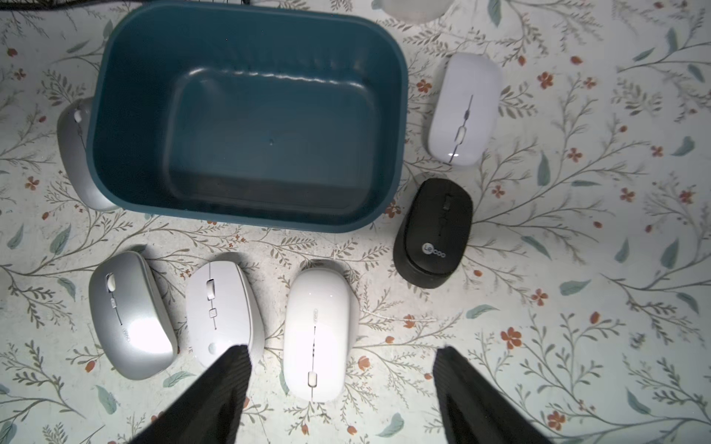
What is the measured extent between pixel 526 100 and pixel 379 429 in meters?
0.341

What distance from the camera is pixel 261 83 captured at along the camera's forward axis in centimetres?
25.8

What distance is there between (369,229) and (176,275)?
0.643ft

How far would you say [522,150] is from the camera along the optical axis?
0.257 meters

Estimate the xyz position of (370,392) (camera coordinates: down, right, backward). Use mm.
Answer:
(155, 23, -237)

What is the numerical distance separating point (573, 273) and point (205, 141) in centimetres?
38.6

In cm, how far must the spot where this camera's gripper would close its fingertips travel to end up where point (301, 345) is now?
13.6

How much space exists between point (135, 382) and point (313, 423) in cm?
17.4

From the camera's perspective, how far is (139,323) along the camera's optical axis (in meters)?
0.220

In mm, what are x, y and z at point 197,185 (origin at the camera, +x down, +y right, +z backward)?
(-30, -147, -249)

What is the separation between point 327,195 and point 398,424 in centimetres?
21.4

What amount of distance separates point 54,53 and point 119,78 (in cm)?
15.2

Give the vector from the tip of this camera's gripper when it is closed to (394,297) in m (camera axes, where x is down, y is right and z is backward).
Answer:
(0.023, 0.048, -0.150)

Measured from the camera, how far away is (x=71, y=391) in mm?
238

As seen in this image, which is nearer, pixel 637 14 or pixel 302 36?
pixel 302 36

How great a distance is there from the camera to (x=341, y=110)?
0.256m

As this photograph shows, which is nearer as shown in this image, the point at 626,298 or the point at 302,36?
the point at 302,36

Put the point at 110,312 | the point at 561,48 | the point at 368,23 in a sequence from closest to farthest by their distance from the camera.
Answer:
the point at 368,23
the point at 110,312
the point at 561,48

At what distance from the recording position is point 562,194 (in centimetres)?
25.2

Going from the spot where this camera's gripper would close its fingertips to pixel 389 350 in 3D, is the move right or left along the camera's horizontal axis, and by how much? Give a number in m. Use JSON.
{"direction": "right", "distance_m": 0.042}

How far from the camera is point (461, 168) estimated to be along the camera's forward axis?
0.845 ft

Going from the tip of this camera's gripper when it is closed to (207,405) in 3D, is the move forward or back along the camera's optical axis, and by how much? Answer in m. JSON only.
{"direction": "back", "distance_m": 0.023}

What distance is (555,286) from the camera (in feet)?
0.798

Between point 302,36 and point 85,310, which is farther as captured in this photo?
point 85,310

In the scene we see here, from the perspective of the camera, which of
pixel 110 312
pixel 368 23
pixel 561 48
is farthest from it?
pixel 561 48

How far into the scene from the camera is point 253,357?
224 mm

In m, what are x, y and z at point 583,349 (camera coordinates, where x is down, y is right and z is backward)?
(0.118, 0.228, -0.237)
